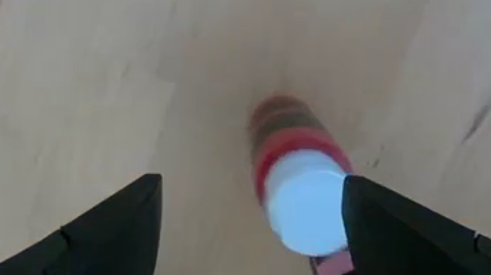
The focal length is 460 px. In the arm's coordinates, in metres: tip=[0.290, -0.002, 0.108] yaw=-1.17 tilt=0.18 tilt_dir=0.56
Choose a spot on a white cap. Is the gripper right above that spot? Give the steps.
White cap: pixel (306, 176)
Where the gripper would land: (237, 112)
Offset right in the picture ≈ 0.018 m
Offset up in the picture ≈ -0.002 m
Picture right, in the arm's axes = (cos(yaw), sin(yaw)) = (cos(-1.17), sin(-1.17)) = (0.390, -0.921)
Picture up, in the arm's axes = (-sin(yaw), cos(yaw)) = (0.921, 0.390)
Move = offset right · picture right + offset up · picture up = 0.018 · (0.390, -0.921) + (-0.002) · (0.921, 0.390) = (0.005, -0.017) m
Goal = tip + move = (0.290, -0.002) + (0.005, -0.017) = (0.295, -0.019) m
Length of the move = √(0.005² + (-0.017)²) = 0.018 m
Lined up (within 0.02 m)? 0.018 < 0.02, so yes
